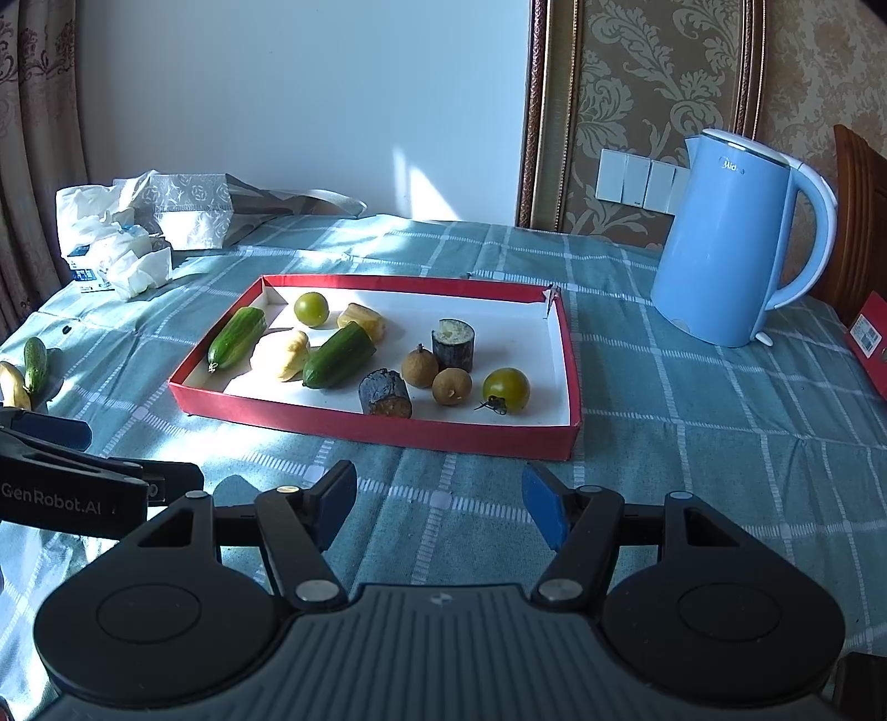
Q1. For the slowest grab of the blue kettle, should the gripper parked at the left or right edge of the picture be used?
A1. Left

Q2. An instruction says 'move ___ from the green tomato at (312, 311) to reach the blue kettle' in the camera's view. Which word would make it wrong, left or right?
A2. Left

